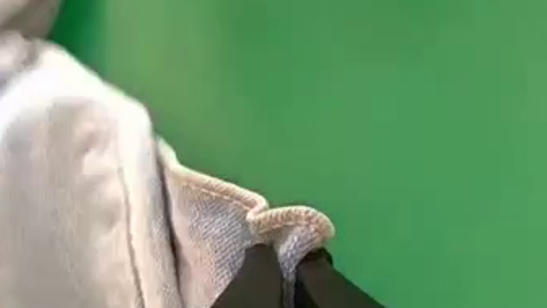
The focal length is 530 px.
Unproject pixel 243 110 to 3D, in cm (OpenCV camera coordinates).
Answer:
(-1.7, -2.4, 28.8)

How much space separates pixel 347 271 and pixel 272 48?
12.6 centimetres

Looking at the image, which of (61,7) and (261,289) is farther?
(61,7)

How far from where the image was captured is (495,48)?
0.950ft

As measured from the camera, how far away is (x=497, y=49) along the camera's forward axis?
28.9cm

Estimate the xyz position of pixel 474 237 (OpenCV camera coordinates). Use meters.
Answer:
(0.098, 0.041, 0.269)

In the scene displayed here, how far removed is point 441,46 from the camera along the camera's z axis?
291 mm

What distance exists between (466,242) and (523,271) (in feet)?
0.096

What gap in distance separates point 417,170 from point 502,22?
9.1 centimetres

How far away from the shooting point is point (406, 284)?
266 mm

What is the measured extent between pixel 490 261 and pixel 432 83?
9.4 cm

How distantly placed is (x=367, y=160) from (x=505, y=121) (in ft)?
0.236

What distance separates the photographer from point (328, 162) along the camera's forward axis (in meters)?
0.280

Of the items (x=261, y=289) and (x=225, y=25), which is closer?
(x=261, y=289)

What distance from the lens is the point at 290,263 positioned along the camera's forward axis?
0.099 m

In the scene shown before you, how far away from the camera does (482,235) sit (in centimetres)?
26.9

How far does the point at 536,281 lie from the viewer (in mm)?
264

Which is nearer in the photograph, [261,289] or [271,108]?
[261,289]

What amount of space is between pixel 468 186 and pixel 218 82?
140 millimetres

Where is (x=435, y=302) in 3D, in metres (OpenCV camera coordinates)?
(0.079, 0.073, 0.263)

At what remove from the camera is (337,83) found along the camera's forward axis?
28.9 cm
